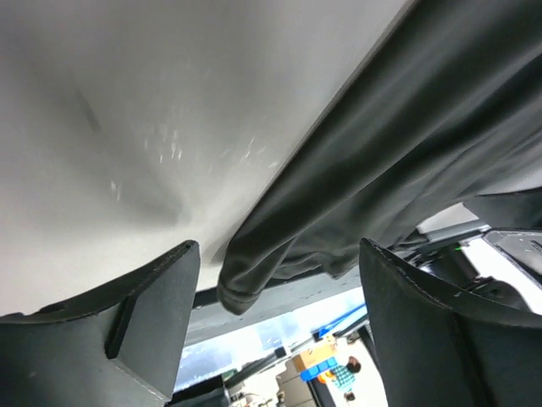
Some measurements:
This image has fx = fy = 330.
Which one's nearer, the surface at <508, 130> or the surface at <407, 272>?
surface at <407, 272>
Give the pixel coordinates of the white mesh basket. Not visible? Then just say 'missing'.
missing
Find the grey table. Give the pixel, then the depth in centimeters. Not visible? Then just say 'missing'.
<127, 102>, 9 cm
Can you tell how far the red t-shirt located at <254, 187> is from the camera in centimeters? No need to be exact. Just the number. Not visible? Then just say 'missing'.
missing
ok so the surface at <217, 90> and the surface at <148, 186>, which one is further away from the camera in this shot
surface at <148, 186>
